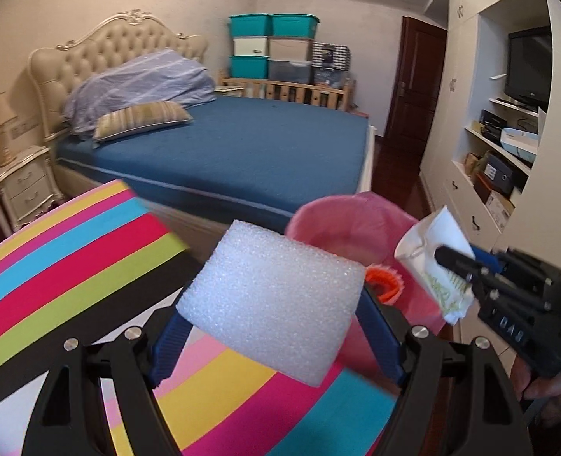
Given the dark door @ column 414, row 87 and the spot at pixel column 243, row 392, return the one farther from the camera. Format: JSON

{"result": "dark door @ column 414, row 87"}

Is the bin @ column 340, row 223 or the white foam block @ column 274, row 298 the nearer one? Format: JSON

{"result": "white foam block"}

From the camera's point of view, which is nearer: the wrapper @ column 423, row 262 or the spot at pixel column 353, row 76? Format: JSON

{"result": "wrapper @ column 423, row 262"}

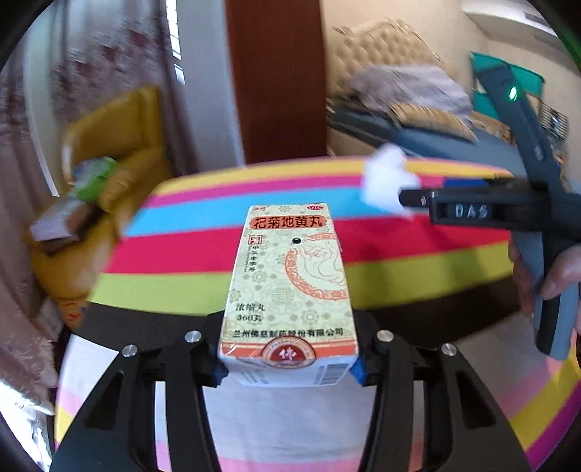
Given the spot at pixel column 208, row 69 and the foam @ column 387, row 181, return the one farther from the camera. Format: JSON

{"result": "spot at pixel column 208, row 69"}

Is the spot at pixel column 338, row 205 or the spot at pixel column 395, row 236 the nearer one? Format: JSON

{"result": "spot at pixel column 395, row 236"}

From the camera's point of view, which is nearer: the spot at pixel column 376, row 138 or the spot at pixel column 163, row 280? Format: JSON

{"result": "spot at pixel column 163, row 280"}

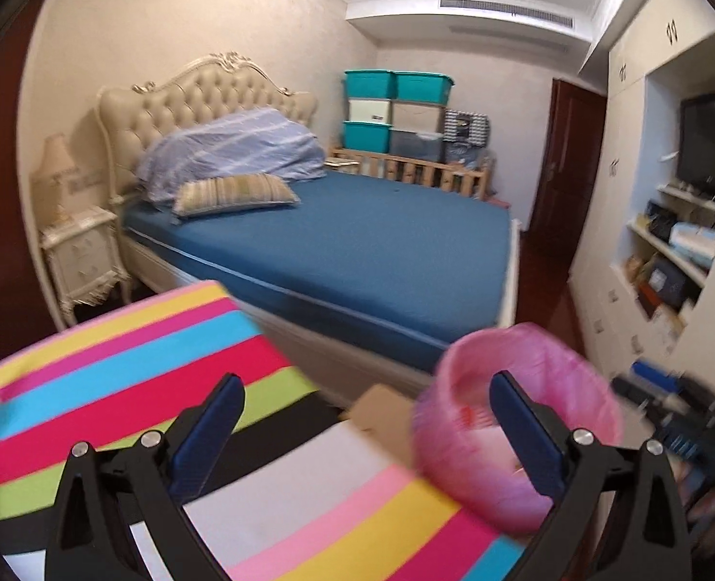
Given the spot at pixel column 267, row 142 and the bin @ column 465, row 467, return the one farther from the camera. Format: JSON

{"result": "spot at pixel column 267, row 142"}

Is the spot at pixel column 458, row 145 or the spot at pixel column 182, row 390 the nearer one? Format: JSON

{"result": "spot at pixel column 182, row 390"}

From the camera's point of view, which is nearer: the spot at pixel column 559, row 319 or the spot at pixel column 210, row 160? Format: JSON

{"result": "spot at pixel column 210, row 160"}

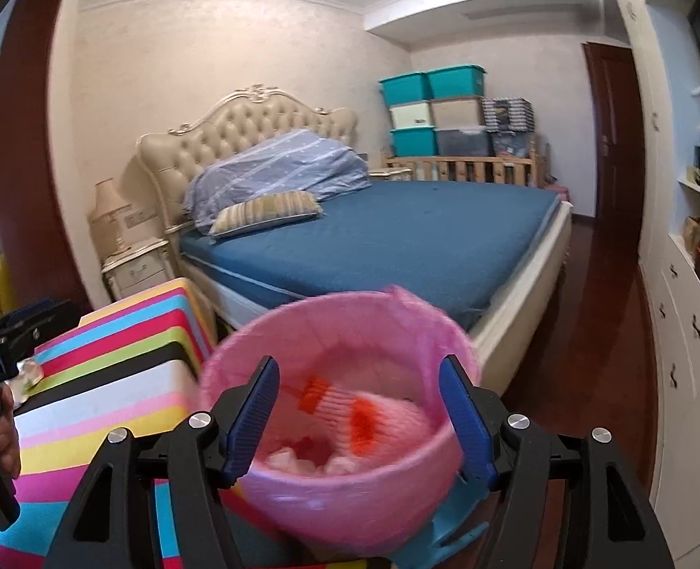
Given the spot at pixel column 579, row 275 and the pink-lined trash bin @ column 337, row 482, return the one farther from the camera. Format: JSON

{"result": "spot at pixel column 579, row 275"}

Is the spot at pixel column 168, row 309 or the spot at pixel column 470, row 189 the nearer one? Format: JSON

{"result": "spot at pixel column 168, row 309"}

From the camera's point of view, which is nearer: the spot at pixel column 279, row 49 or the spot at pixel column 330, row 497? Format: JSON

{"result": "spot at pixel column 330, row 497"}

